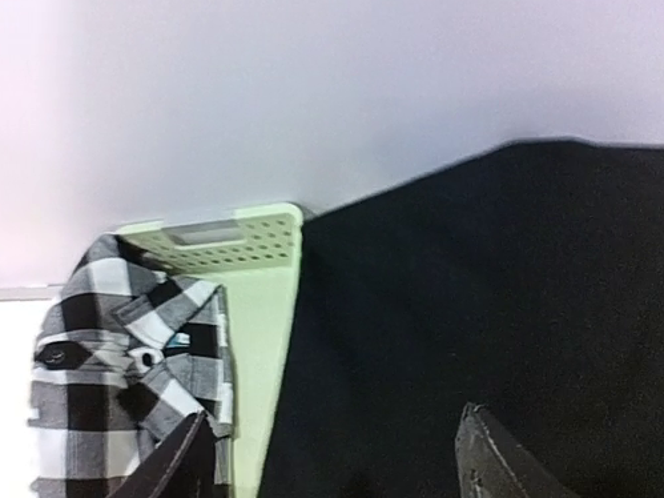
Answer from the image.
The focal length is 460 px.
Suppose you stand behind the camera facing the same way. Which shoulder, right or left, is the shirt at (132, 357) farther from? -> Right
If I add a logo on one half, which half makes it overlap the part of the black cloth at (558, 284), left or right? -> Right
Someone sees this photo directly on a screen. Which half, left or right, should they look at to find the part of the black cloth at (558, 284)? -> Right
